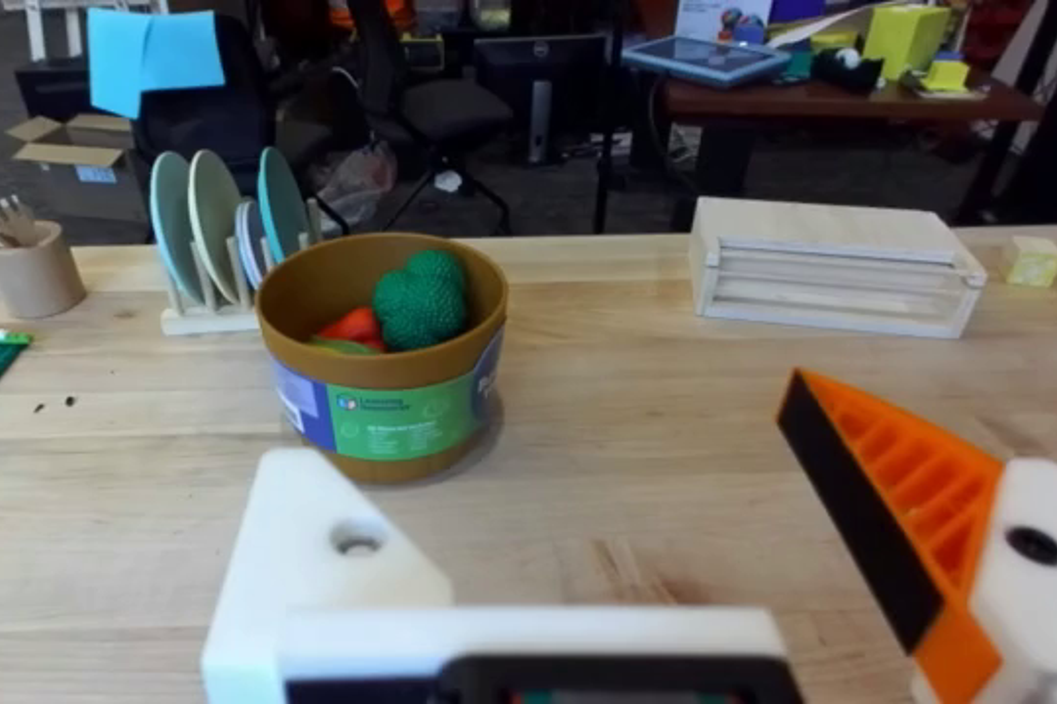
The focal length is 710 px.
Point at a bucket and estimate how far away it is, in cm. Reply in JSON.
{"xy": [390, 409], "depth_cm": 36.2}
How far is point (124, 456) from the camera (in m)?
0.43
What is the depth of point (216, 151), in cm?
196.4
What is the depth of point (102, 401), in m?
0.48
